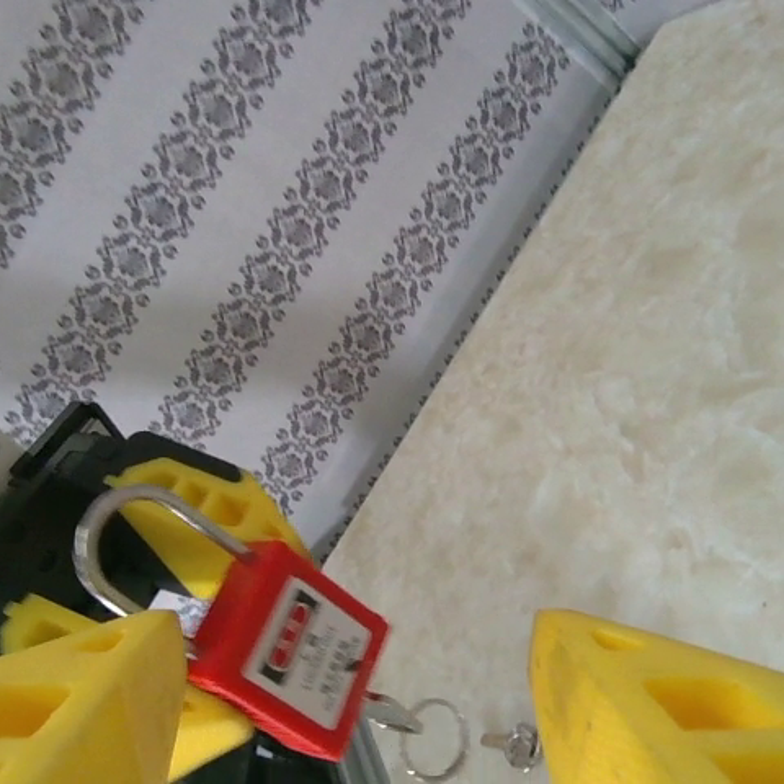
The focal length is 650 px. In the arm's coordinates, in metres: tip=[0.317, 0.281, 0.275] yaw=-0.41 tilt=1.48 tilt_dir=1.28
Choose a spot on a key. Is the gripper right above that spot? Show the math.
Key: pixel (512, 747)
Spot straight below the gripper: right of the image
Error right in the image ~ -0.197 m
Error up in the image ~ 0.144 m
Image right, in the arm's axes = (cos(yaw), sin(yaw)) = (cos(-0.41), sin(-0.41)) = (0.917, -0.399)
Image up, in the arm's axes = (-sin(yaw), cos(yaw)) = (0.399, 0.917)
Move = error right * image right + error up * image up = -0.197 * (0.917, -0.399) + 0.144 * (0.399, 0.917) = (-0.123, 0.211) m
Target = tip + move = (0.317, 0.281) + (-0.123, 0.211) = (0.194, 0.492) m
Length of the move = sqrt((-0.123)**2 + 0.211**2) = 0.244 m
Lined up (within 0.02 m)? 0.244 >= 0.02, so no
